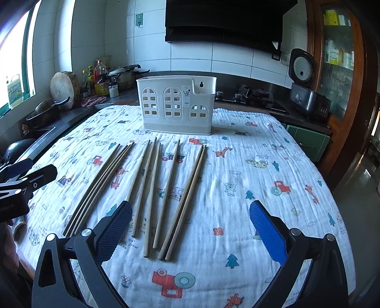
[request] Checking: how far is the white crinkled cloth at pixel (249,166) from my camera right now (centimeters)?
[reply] ~27.5cm.
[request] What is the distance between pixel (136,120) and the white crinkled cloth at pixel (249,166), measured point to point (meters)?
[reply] ~0.376m.
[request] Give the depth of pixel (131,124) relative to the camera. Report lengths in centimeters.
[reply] ~43.3cm.
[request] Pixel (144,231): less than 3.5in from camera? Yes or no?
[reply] No.
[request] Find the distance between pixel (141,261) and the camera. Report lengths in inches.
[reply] ~5.3in.
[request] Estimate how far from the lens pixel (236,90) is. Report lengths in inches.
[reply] ~40.1in.
